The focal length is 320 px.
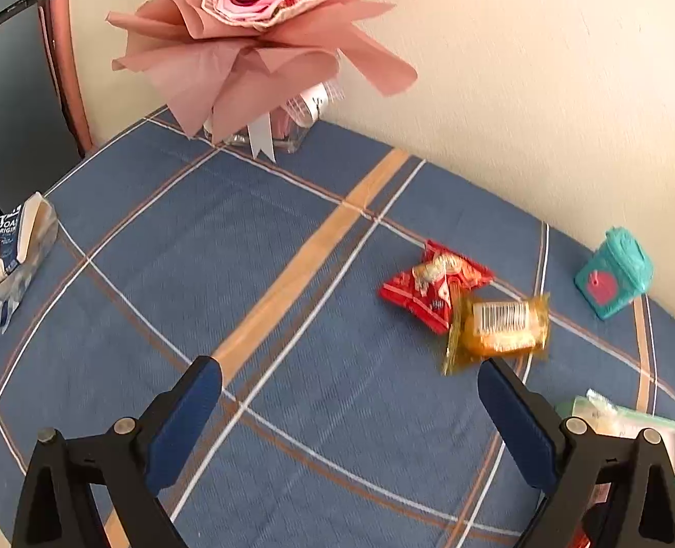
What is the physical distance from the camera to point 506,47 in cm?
27.6

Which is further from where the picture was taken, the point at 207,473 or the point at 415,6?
the point at 415,6

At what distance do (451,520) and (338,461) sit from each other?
0.102m

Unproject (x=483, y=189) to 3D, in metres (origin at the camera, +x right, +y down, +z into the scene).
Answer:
(0.202, -0.117, 0.392)

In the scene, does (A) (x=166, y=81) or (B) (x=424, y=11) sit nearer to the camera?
(A) (x=166, y=81)

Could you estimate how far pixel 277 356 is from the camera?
9.22 inches

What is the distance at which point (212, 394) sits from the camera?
0.094 metres

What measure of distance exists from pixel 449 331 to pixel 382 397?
0.246 ft

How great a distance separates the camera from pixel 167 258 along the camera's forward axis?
0.271 metres

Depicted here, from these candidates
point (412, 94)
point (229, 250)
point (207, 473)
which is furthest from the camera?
point (412, 94)

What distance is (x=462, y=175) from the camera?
42.9 centimetres

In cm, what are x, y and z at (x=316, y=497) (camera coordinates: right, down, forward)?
(-1.6, 15.4, 17.8)

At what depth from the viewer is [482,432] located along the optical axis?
0.696ft

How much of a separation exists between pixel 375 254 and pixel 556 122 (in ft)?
1.005

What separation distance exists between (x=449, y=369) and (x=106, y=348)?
0.293 m

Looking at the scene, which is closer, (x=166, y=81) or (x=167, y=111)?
(x=166, y=81)

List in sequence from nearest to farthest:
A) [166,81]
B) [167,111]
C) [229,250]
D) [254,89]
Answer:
1. [166,81]
2. [254,89]
3. [229,250]
4. [167,111]

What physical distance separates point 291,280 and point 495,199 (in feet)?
0.964

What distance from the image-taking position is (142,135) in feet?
1.274

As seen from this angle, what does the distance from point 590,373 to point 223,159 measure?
49.8 centimetres

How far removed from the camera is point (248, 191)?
333 mm

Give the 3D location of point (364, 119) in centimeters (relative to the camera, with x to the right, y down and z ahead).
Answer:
(4.1, -23.8, 44.3)

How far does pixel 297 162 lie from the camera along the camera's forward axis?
1.216ft
